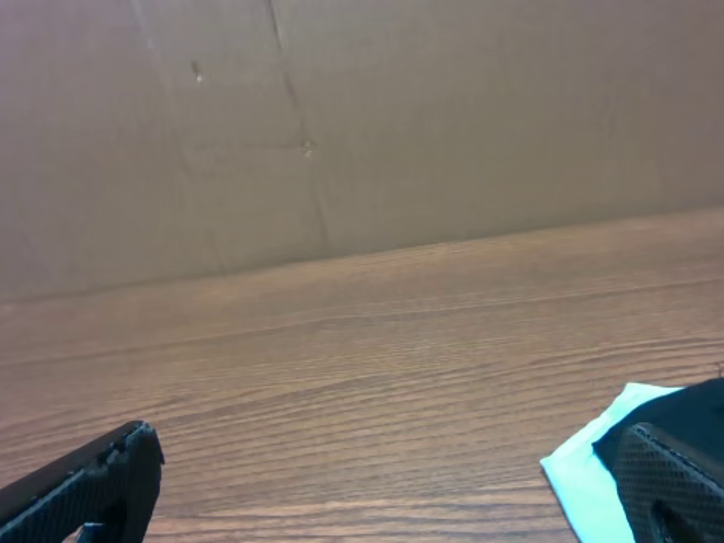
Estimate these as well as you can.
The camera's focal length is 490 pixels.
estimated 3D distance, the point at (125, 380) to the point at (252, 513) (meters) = 0.234
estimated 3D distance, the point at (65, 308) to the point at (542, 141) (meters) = 0.651
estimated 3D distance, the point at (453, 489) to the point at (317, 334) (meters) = 0.229
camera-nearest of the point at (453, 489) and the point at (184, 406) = point at (453, 489)
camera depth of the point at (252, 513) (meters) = 0.311
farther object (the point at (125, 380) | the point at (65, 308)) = point at (65, 308)
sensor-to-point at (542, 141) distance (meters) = 0.592
